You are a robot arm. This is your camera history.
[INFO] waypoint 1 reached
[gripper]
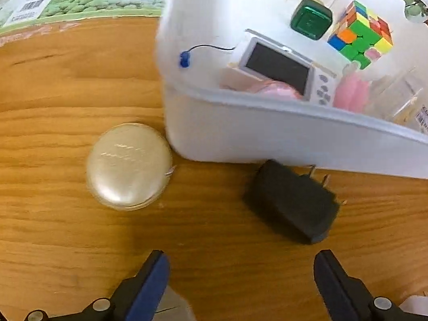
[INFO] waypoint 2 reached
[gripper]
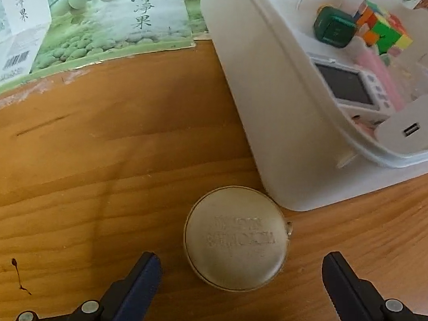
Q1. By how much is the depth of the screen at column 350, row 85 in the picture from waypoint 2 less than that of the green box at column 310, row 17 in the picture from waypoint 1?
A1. 4 centimetres.

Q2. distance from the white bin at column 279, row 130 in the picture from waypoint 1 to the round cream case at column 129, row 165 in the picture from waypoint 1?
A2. 9 centimetres.

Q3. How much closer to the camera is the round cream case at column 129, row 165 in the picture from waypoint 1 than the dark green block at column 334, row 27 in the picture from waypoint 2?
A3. 6 centimetres.

